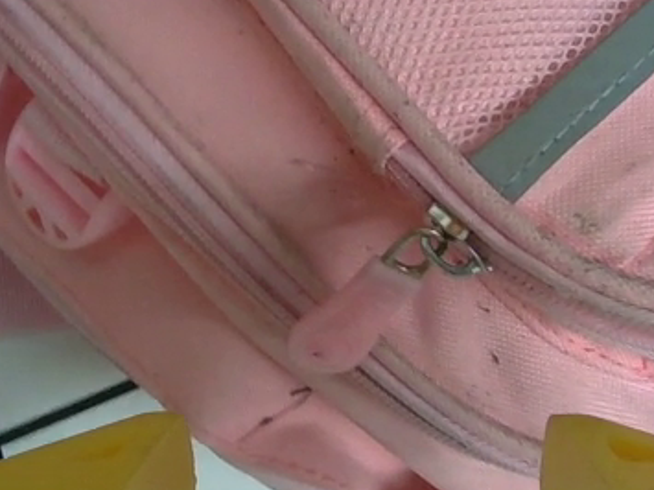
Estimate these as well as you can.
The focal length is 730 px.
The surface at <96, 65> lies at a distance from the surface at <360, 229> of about five centimetres.
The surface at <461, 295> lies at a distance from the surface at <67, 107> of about seven centimetres.
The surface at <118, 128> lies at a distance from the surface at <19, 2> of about three centimetres.
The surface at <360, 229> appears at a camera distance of twelve centimetres.
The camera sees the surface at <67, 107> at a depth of twelve centimetres.
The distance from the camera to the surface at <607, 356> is thirteen centimetres.
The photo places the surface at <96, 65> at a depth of twelve centimetres.
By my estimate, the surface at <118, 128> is twelve centimetres from the camera.
